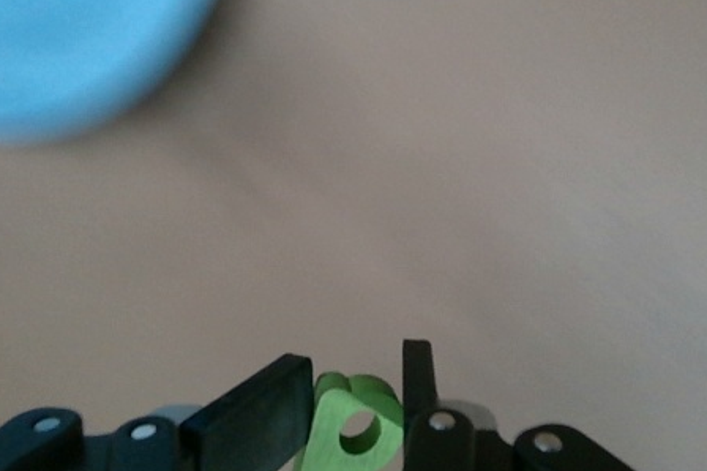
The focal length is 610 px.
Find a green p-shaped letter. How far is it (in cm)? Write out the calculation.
Pixel: (332, 452)
Edges: (310, 433), (392, 456)
Apparent size = sqrt((392 - 310)^2 + (456 - 433)^2) = 85 px
True size ≈ 2.1 cm
Depth = focal length * true size / apparent size = 610 * 2.1 / 85 = 15.1 cm
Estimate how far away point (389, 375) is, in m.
0.289
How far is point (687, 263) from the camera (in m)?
0.274
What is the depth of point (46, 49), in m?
0.253
